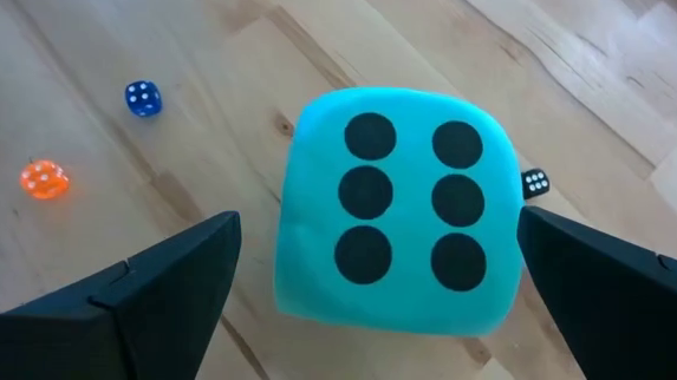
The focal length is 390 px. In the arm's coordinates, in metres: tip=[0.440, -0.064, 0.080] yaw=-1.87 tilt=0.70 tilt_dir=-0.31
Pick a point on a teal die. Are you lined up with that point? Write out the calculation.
Teal die: at (390, 215)
Where the gripper would land, going straight down: (387, 235)
Gap right in the picture ≈ 0.000 m
Gap up in the picture ≈ 0.006 m
Picture right, in the arm's axes = (cos(yaw), sin(yaw)) = (cos(-1.87), sin(-1.87)) = (-0.295, -0.956)
Picture up, in the arm's axes = (-sin(yaw), cos(yaw)) = (0.956, -0.295)
Move = gap right × picture right + gap up × picture up = 0.000 × (-0.295, -0.956) + 0.006 × (0.956, -0.295) = (0.006, -0.002) m
New position = tip + move = (0.440, -0.064) + (0.006, -0.002) = (0.446, -0.066) m
Distance to move = √(0.006² + (-0.002)²) = 0.006 m
Lined up (within 0.02 m)? 0.006 < 0.02, so yes
